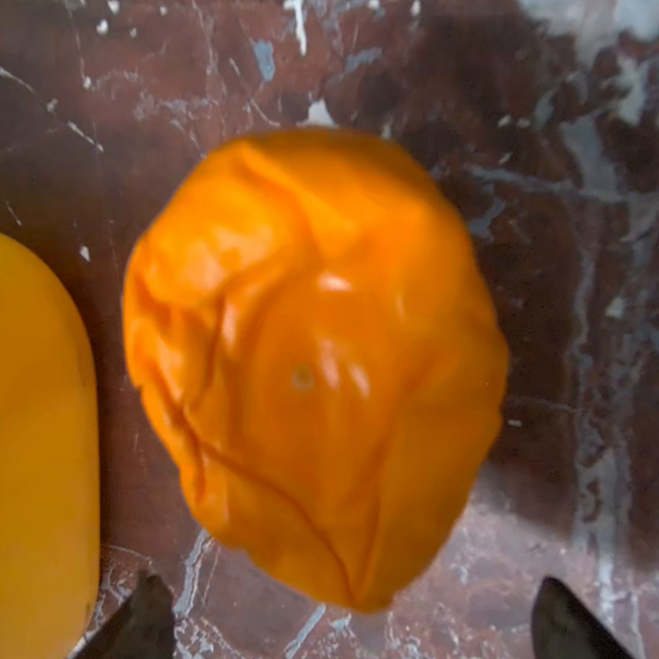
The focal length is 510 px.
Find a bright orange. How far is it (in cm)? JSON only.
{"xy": [315, 347], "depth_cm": 7.6}
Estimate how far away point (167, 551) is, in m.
0.163
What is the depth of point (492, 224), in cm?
11.1
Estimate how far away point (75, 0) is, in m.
0.136
